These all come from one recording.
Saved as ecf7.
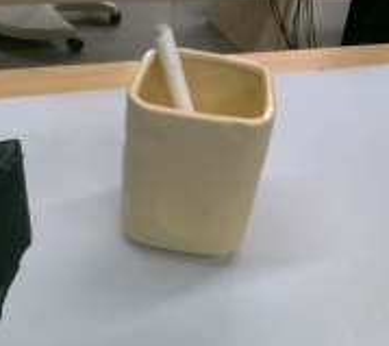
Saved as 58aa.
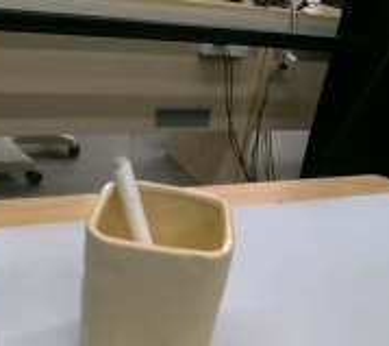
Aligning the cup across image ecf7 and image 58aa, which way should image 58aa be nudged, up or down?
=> up
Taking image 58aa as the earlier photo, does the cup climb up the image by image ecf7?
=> yes
